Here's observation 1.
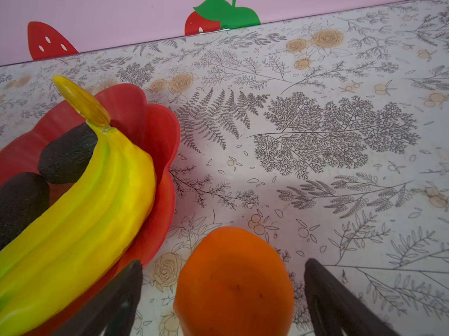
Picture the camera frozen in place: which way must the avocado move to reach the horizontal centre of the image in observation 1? right
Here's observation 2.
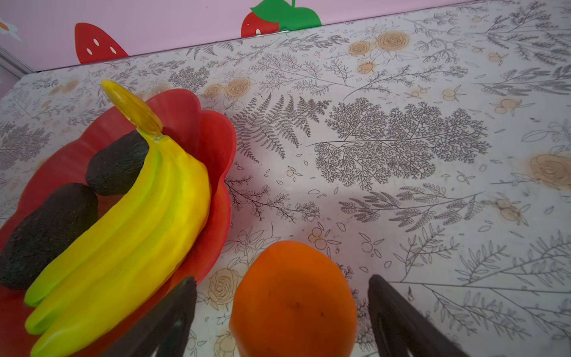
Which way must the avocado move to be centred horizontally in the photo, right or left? right
